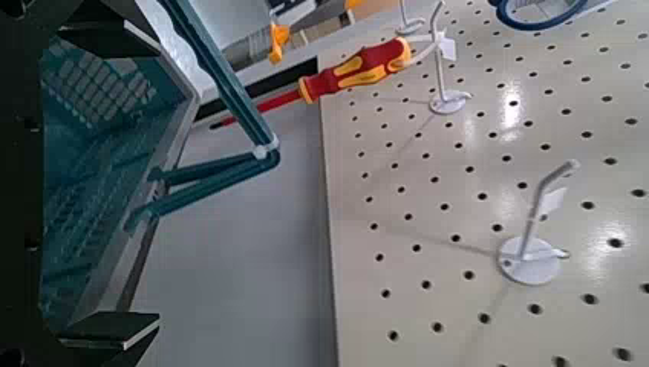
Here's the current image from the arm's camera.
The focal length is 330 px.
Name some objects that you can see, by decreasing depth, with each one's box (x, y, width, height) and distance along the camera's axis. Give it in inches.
1. white pegboard hook: [396, 0, 30, 35]; 17.2 in
2. teal plastic basket: [40, 38, 148, 292]; 14.6 in
3. white pegboard hook: [430, 0, 41, 115]; 12.8 in
4. red and yellow screwdriver: [213, 37, 199, 91]; 10.8 in
5. white pegboard: [321, 0, 328, 367]; 10.6 in
6. blue ring: [496, 0, 92, 31]; 8.9 in
7. white pegboard hook: [499, 159, 81, 125]; 8.2 in

